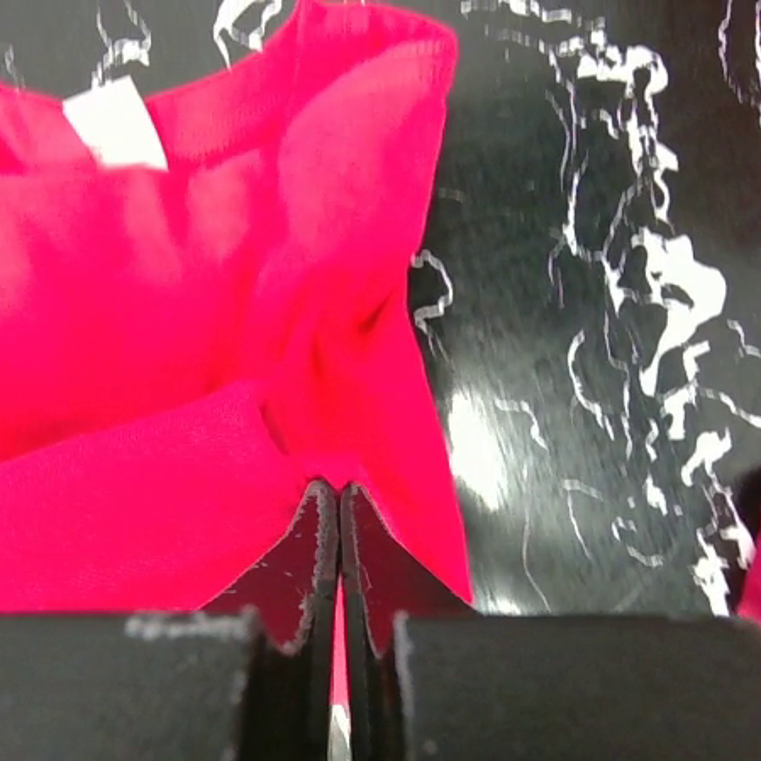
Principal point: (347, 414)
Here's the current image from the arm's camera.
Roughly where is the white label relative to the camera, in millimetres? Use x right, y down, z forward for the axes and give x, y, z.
(-85, -106, 236)
